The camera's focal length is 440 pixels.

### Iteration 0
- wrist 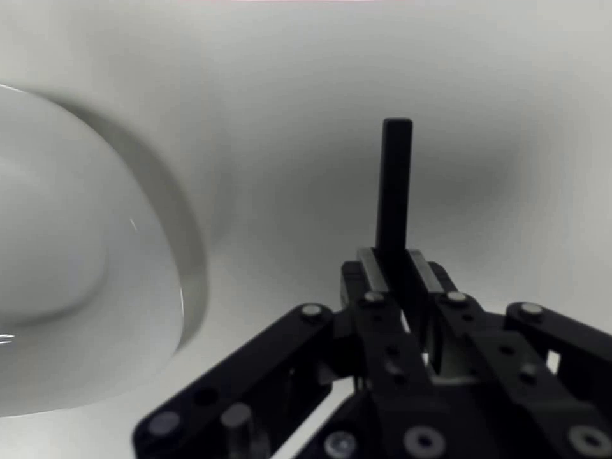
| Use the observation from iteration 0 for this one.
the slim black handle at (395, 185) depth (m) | 0.157 |
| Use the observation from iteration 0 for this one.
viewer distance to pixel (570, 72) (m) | 0.255 |

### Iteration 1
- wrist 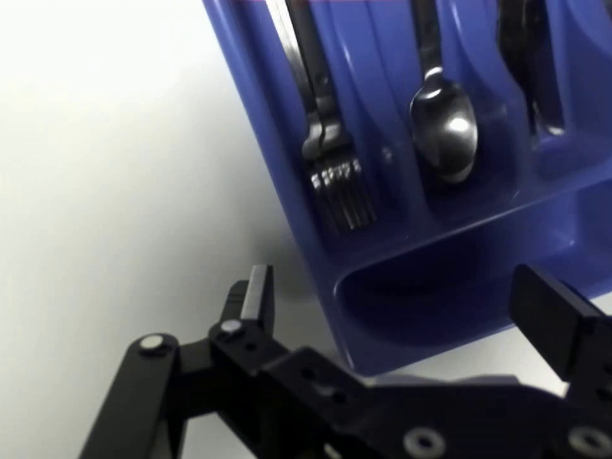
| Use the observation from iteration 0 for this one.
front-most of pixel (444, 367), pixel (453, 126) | pixel (444, 367) |
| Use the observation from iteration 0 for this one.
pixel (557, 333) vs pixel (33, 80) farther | pixel (33, 80) |
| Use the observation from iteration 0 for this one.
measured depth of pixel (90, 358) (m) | 0.296 |
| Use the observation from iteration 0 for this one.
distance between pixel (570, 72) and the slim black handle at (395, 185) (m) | 0.174 |
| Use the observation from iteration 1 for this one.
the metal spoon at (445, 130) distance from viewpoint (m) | 0.266 |
